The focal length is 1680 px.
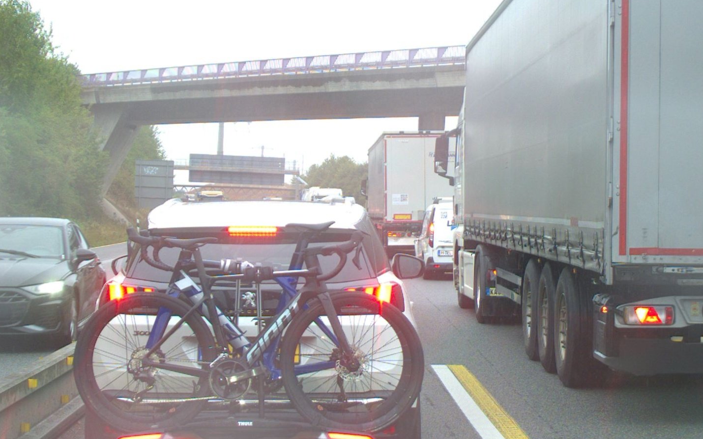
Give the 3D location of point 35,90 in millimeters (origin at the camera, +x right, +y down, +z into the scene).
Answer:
(-14304, -5814, 76230)

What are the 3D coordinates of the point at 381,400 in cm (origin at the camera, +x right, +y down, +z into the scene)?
(14, 84, 786)

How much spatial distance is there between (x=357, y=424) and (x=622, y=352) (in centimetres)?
414

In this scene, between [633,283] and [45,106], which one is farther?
[45,106]

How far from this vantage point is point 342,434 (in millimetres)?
7879

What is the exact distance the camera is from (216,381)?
7.85 metres

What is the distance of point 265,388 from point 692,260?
453cm

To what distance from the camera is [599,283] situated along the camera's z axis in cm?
1158

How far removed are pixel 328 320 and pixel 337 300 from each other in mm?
120

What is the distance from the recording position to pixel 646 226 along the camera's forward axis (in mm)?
11523

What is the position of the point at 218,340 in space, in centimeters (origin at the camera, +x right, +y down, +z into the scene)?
(-63, 57, 795)

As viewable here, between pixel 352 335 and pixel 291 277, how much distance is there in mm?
453

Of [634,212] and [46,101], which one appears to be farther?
[46,101]

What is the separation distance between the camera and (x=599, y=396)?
37.9 feet

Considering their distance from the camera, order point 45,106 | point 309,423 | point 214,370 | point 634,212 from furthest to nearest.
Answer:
point 45,106
point 634,212
point 214,370
point 309,423

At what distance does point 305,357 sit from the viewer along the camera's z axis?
8.12 metres

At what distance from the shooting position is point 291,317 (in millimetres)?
8078

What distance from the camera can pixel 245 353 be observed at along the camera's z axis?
8076 mm

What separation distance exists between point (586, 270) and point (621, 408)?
99 centimetres

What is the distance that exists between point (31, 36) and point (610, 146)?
6694cm

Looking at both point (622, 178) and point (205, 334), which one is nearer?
point (205, 334)

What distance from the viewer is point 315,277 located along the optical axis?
8022 millimetres

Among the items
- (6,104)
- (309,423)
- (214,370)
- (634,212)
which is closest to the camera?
(309,423)
